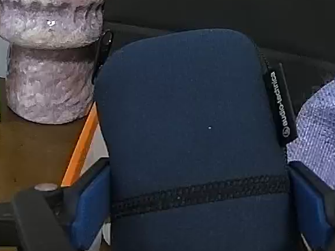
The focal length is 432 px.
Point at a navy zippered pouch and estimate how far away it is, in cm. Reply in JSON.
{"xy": [193, 140], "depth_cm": 14.0}
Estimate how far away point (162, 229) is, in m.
0.126
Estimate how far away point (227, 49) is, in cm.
16.1
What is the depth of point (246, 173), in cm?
13.3
